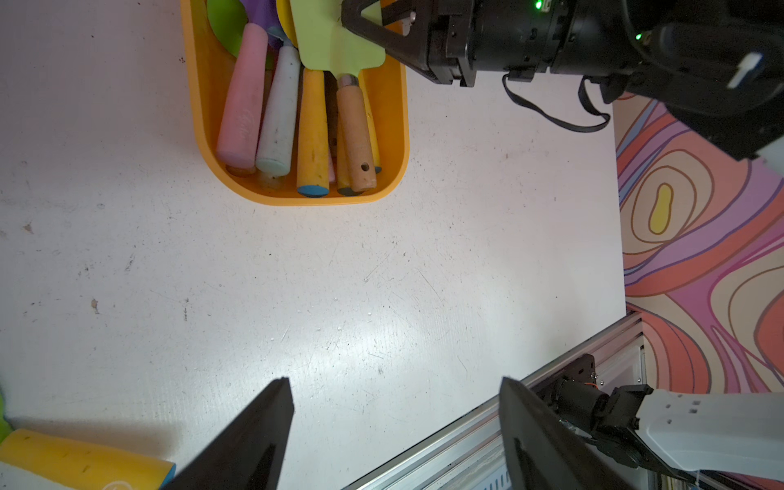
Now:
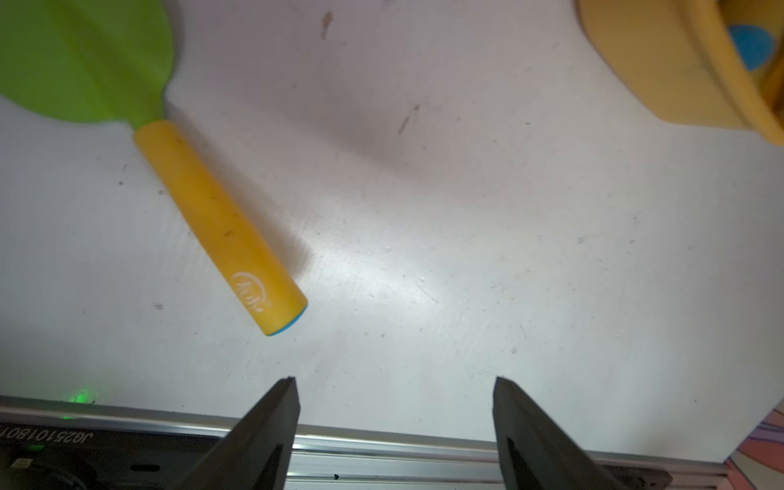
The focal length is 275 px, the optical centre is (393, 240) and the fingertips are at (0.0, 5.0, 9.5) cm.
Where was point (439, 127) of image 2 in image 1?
[211, 298]
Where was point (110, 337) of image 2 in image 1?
out of view
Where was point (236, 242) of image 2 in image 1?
[95, 469]
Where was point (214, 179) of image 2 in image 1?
[64, 440]
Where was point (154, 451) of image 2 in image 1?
out of view
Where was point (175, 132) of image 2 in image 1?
[22, 433]
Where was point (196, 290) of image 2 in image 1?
out of view
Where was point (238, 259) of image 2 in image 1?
[101, 479]
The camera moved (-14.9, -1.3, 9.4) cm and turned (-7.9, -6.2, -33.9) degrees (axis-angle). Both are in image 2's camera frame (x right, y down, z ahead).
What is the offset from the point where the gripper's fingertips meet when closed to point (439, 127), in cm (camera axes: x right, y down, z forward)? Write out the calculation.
Same point in image 1: (211, 298)
Lens distortion: small
Corrected for the turn = (211, 298) rotated by (7.9, 6.2, 33.9) degrees = (258, 163)
Parallax in x = 258 - 439 = -181 px
Pixels from centre = 258 - 393 = -135 px
Depth = (focal length · move right - pixels from centre · move ahead) / parallax = (275 · (-14.9) - (-135) · 9.4) / (-181) = (-4097.5 - (-1269)) / (-181) = -2828.5 / (-181) = 15.6 cm
Right of the camera ≈ 2.7 cm
Down from the camera ≈ -6.0 cm
Offset = (right, down, depth) - fingertips = (2.7, -6.0, 15.6) - (0.0, 5.0, 9.5) = (2.7, -11.0, 6.1) cm
Between the fingers? no
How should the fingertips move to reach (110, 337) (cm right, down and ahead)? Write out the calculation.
Same point in image 1: out of view, so can't triangulate
Depth ≈ 15.3 cm
Right of the camera ≈ -15.8 cm
Down from the camera ≈ 5.1 cm
Offset = (right, down, depth) - fingertips = (-15.8, 5.1, 15.3) - (0.0, 5.0, 9.5) = (-15.8, 0.1, 5.8) cm
Between the fingers? no
